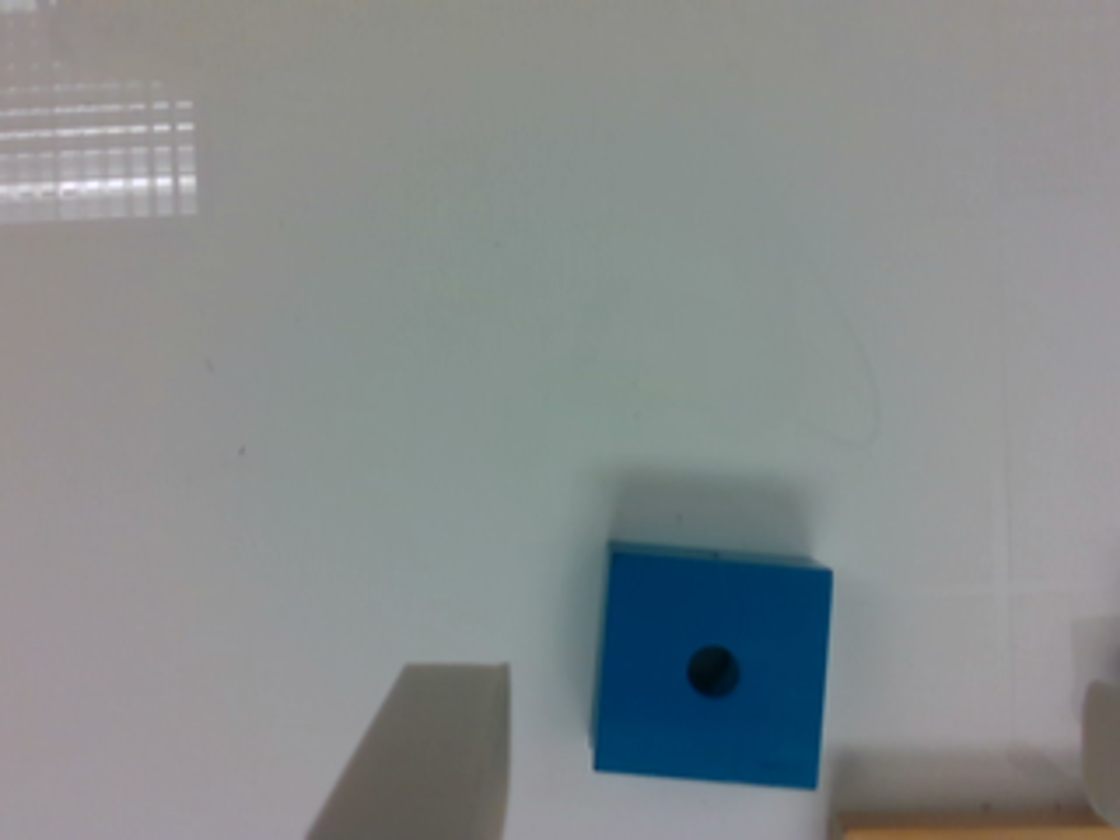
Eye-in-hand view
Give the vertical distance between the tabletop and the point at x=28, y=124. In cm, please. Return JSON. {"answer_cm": 0.0}
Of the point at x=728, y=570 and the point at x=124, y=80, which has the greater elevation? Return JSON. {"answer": "point at x=728, y=570"}
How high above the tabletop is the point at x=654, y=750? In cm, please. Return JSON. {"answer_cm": 2.4}
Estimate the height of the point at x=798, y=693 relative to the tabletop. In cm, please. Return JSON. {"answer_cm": 2.5}
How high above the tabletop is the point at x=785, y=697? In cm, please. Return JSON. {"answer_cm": 2.5}
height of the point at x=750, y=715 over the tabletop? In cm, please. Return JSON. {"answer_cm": 2.4}
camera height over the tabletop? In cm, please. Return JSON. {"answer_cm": 36.5}
